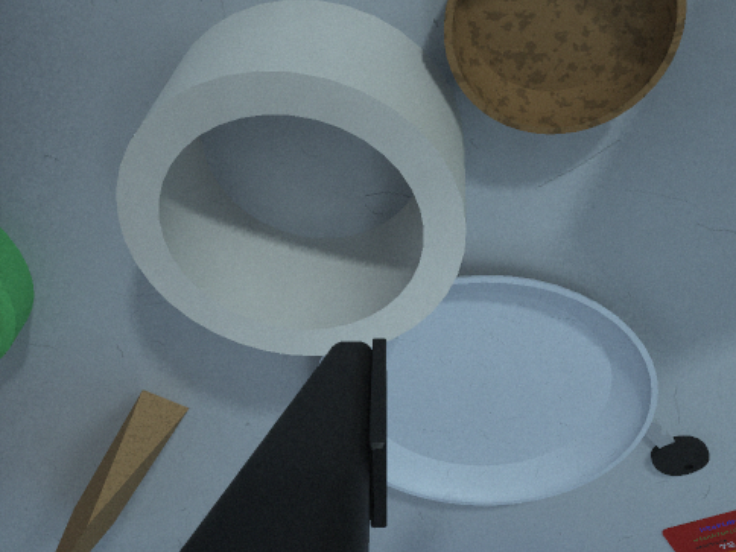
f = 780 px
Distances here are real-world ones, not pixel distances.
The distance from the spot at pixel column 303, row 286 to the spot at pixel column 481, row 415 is 115 millimeters.
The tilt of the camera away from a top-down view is 40 degrees.
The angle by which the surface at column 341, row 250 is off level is 90 degrees.
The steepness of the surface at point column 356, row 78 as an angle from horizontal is 90 degrees.
